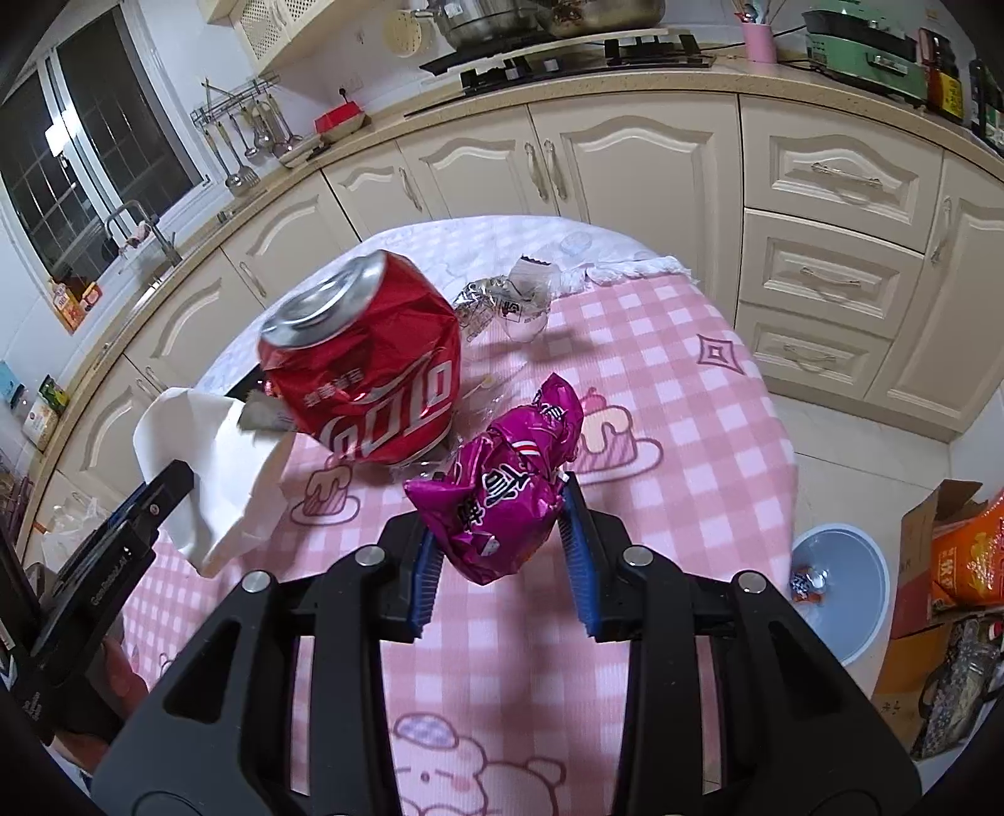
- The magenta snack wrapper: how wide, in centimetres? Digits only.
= 3.3
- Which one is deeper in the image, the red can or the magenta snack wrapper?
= red can
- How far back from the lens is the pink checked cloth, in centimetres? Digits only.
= 10.8
